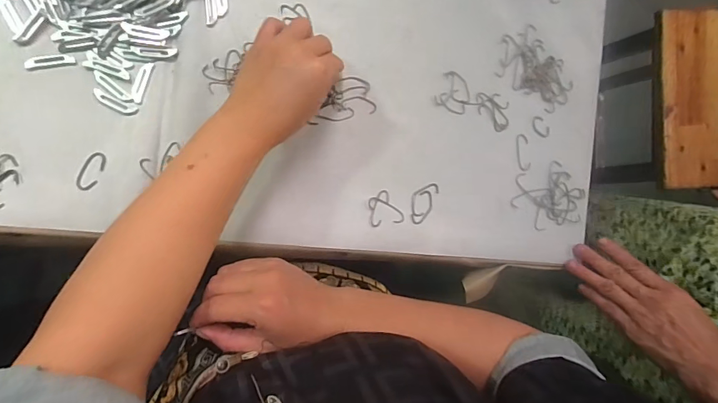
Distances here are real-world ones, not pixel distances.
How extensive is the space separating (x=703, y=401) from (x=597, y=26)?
397mm

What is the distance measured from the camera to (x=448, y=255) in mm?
459

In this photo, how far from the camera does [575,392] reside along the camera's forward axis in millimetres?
282

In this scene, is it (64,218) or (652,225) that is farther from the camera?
(652,225)

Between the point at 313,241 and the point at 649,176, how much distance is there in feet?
2.033

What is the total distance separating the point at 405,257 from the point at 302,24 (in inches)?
10.00

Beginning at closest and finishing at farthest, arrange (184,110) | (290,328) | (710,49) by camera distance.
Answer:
(290,328) → (184,110) → (710,49)

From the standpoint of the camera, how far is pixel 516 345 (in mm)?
363

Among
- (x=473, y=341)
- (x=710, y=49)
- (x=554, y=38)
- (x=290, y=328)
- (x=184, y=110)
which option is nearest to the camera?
(x=290, y=328)

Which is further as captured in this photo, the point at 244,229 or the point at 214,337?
the point at 244,229

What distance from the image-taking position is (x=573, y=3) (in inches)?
18.74

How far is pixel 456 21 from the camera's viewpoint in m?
0.456

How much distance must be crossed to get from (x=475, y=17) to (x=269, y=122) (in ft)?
0.905

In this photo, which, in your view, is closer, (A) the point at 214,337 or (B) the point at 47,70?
(A) the point at 214,337

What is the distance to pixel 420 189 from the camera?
45.3 cm

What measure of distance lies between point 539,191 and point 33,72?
1.721 feet

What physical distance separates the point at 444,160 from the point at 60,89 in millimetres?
384

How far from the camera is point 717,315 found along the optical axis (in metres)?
0.438

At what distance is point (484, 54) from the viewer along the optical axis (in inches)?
18.16

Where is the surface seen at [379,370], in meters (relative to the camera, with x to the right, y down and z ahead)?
(0.014, 0.116, 0.284)

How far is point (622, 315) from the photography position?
1.391ft

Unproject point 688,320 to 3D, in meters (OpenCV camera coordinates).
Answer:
(0.310, 0.112, 0.391)

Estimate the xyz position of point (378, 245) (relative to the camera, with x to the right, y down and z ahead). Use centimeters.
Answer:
(2.0, 4.6, 43.9)
